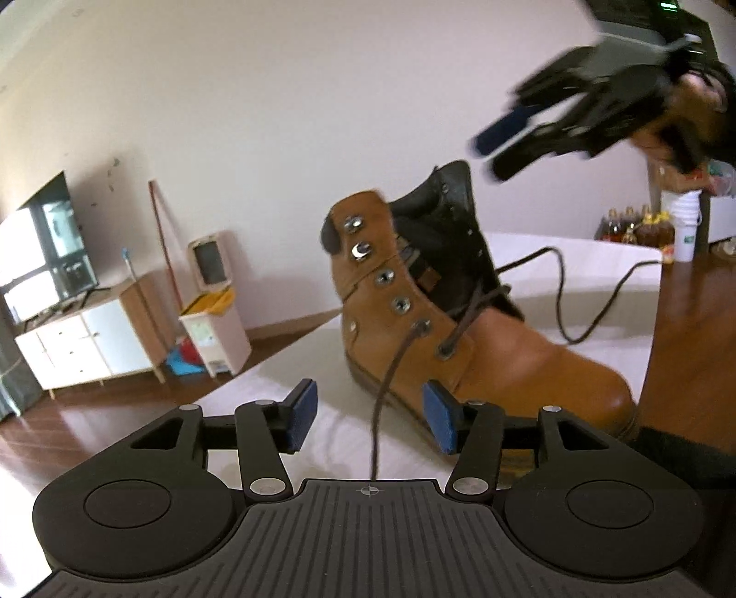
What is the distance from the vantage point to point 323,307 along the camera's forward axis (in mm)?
1987

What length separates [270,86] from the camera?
1449mm

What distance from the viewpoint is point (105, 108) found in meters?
1.35

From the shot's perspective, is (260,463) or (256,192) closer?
(260,463)

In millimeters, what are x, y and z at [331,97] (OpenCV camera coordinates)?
(-188, -1042, 1503)

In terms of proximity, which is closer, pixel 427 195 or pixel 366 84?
pixel 427 195

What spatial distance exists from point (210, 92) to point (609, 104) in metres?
1.90

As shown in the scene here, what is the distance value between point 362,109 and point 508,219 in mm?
1008

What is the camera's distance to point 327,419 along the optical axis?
31.3 centimetres

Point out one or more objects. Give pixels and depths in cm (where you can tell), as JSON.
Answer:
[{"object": "bin", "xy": [211, 313], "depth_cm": 156.3}, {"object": "TV", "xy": [46, 249]}, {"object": "white cabinet", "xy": [83, 341], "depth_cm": 161.5}, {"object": "white table", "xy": [285, 368], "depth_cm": 41.5}, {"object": "tan leather boot", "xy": [497, 364], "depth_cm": 21.5}, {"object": "white cup", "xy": [685, 230]}]

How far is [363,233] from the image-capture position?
23.0cm

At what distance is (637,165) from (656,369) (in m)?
1.51

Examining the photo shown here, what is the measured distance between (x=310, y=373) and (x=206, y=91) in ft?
5.82

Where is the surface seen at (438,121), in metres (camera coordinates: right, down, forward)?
(0.357, -0.952, 1.579)

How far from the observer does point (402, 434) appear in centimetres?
27.4

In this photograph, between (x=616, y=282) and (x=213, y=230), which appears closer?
(x=616, y=282)

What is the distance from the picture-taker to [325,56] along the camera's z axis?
4.595 feet

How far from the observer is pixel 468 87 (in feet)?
4.91
